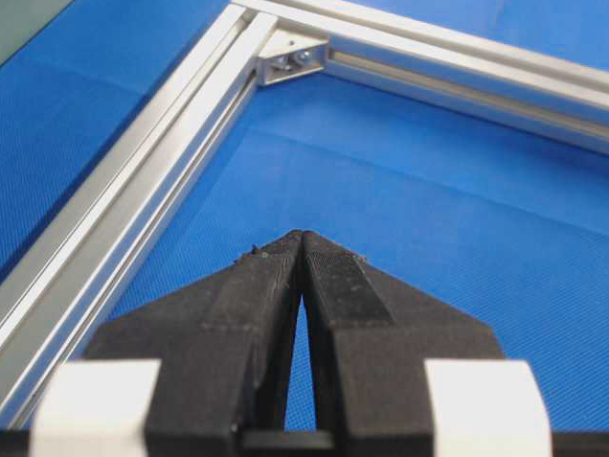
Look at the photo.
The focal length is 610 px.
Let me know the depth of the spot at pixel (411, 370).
Approximately 6.7 cm.
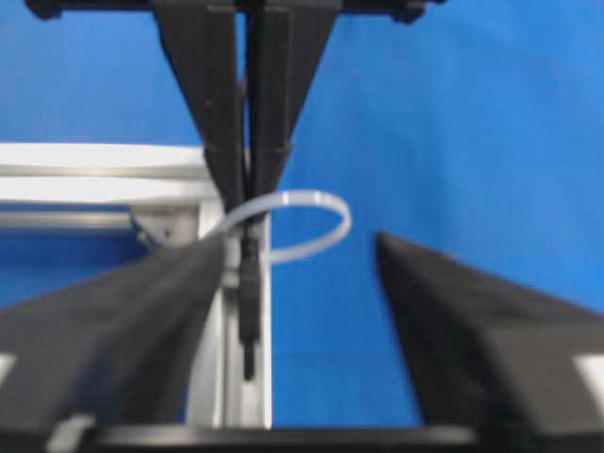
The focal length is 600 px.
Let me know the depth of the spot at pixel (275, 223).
Approximately 28.6 cm.
